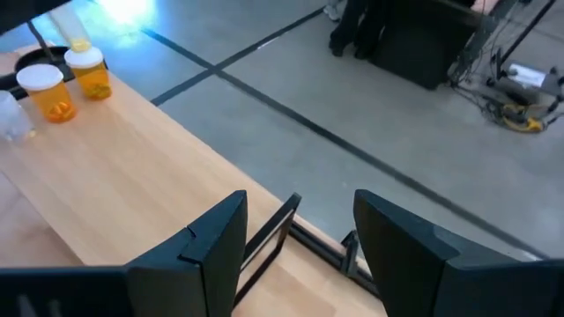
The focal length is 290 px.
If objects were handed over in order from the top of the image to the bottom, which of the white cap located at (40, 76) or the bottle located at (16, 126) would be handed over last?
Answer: the bottle
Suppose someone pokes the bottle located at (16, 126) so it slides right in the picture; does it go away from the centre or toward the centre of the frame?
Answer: toward the centre
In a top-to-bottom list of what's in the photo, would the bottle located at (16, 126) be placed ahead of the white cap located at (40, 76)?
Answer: no
